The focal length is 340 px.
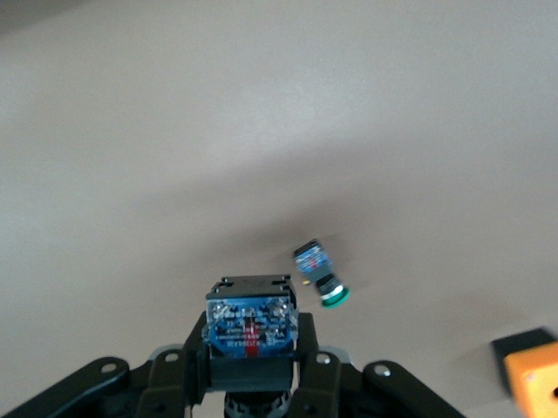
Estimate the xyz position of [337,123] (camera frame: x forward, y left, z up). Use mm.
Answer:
(389, -65, 101)

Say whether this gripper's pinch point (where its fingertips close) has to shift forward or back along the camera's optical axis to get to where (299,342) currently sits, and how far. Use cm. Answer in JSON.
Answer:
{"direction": "back", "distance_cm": 3.4}

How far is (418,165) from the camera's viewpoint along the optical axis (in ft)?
1.301

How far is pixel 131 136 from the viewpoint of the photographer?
39.7cm

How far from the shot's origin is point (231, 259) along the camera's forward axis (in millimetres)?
424

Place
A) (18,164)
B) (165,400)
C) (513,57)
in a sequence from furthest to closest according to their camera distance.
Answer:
(18,164) > (513,57) > (165,400)

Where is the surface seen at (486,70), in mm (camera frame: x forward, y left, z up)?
(374, -230, 156)

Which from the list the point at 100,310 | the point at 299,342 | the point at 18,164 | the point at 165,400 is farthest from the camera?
the point at 100,310

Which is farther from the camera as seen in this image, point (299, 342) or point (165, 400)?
point (299, 342)

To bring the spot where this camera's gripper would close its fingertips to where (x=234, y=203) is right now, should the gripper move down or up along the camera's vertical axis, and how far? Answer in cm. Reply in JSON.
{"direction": "up", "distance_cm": 6.8}

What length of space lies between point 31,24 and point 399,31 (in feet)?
1.344

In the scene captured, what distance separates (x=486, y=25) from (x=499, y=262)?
27.7cm

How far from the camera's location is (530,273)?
42.0cm

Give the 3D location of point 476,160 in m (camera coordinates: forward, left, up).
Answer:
(0.394, -0.230, 0.059)

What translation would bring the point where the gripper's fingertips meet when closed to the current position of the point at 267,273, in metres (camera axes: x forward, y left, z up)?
(0.263, 0.007, -0.020)

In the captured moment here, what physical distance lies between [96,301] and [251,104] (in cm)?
32.4

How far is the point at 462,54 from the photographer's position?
14.63 inches

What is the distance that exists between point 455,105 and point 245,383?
38.1 cm

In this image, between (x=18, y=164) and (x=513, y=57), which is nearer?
(x=513, y=57)

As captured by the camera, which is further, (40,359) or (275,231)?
(40,359)

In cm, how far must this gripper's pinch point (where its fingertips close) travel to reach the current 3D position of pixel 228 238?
26.2

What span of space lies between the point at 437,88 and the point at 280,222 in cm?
23.7

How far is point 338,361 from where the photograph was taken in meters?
0.116

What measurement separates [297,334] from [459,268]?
14.22 inches

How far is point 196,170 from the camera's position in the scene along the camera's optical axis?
403 millimetres

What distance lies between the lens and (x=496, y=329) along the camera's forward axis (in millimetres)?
437

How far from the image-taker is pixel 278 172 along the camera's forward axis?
40.2cm
